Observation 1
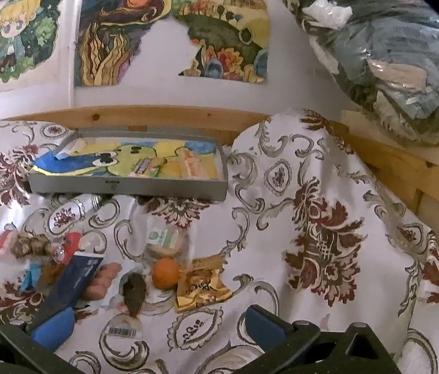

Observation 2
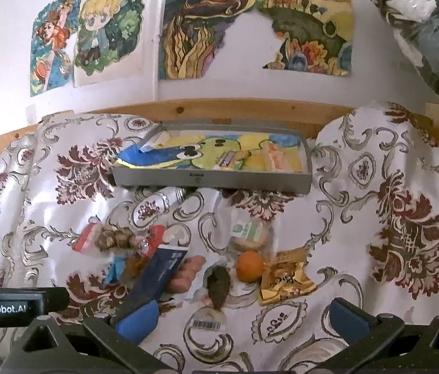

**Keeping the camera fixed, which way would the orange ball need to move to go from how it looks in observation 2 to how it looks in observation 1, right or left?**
Left.

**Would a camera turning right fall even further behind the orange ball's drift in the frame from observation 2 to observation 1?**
Yes.

